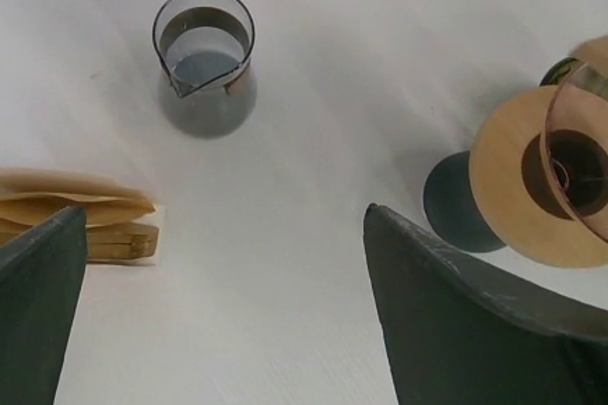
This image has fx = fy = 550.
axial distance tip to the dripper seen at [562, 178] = 130 mm.
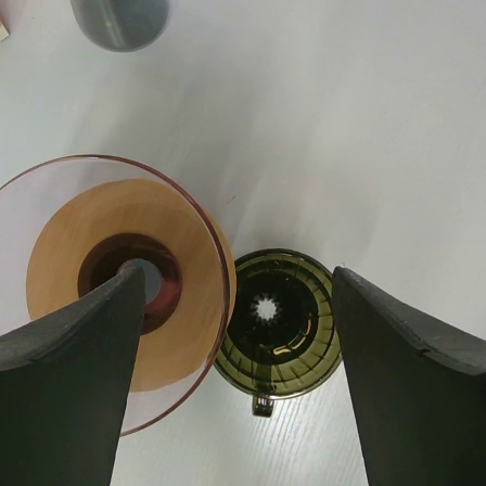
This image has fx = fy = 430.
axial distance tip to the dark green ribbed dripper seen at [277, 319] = 88 mm.
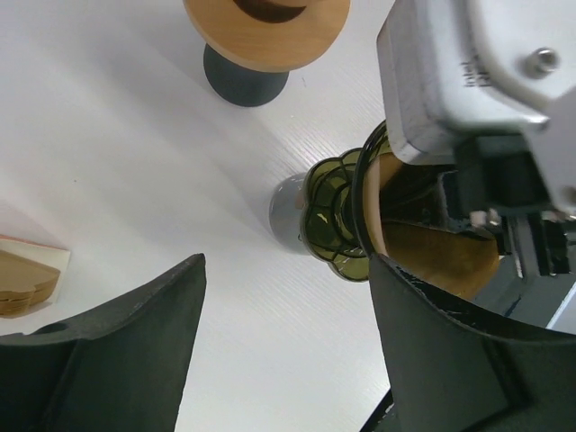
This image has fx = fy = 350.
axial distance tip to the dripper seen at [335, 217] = 63 mm.
